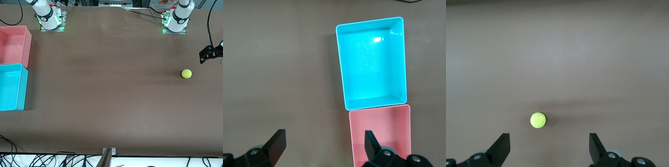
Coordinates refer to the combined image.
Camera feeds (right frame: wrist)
Straight-line distance, gripper fingertips to the ball seen at (538, 120)? (Unit: cm) 41.6
